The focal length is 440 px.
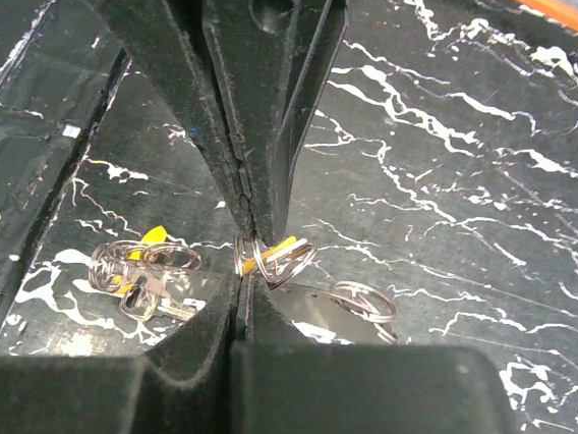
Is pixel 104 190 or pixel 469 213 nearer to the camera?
pixel 104 190

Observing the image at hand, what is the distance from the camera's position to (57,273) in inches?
10.14

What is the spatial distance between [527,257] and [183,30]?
0.330 meters

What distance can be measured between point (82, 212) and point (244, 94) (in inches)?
8.43

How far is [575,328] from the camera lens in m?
0.329

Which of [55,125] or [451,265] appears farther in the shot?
[451,265]

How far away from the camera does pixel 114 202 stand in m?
0.283

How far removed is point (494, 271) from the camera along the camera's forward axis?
1.086 ft

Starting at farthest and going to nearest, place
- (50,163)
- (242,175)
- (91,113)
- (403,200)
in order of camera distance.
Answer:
(403,200) → (91,113) → (50,163) → (242,175)

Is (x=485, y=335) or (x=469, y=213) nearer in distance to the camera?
(x=485, y=335)

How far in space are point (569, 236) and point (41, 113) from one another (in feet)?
1.338

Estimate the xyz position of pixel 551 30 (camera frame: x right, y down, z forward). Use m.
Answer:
(0.258, -0.184, 0.452)

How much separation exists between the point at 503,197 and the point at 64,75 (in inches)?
13.61

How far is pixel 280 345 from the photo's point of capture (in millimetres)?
34

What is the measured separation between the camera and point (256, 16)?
8.7 cm

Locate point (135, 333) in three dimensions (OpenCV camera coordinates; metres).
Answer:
(-0.091, 0.069, 0.255)

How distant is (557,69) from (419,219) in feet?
0.764

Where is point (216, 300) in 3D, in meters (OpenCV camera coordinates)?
(-0.019, 0.022, 0.114)

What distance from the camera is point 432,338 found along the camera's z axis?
299mm

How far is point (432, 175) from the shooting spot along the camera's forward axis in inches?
13.80

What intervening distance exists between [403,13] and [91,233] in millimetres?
333

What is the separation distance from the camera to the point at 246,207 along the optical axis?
0.131m

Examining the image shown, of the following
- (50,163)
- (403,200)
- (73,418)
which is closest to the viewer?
(73,418)
